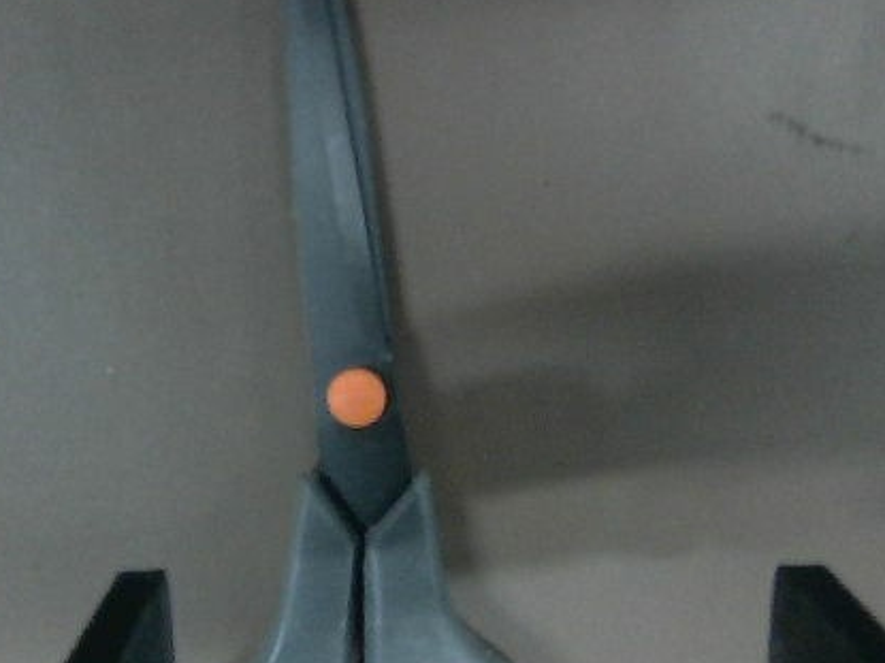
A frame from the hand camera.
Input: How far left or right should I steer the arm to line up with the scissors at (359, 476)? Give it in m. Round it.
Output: left by 0.02
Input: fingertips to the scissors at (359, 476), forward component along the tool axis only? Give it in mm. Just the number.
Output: 14
